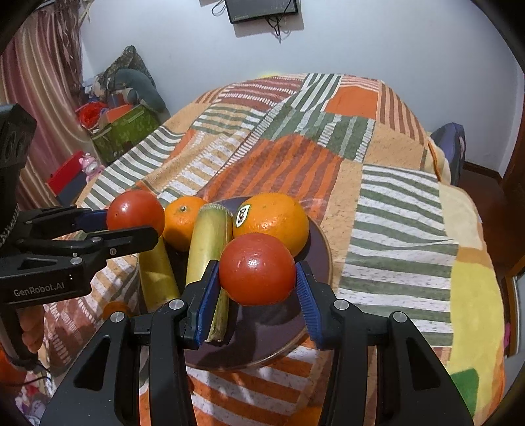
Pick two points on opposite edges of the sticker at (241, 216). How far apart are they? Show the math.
Actual span ≈ 2.0 cm
Opposite edges: (238, 227), (245, 204)
Span in the image = √((245 - 238)² + (227 - 204)²) = 24 px
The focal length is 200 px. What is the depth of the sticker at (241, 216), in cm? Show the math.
Distance = focal length × actual span / span in the image = 200 × 2.0 / 24 = 16.7 cm
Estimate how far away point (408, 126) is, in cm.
31.9
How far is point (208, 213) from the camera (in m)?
0.170
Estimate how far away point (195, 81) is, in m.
1.152
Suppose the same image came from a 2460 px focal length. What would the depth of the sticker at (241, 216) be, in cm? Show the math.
Distance = focal length × actual span / span in the image = 2460 × 2.0 / 24 = 205.0 cm
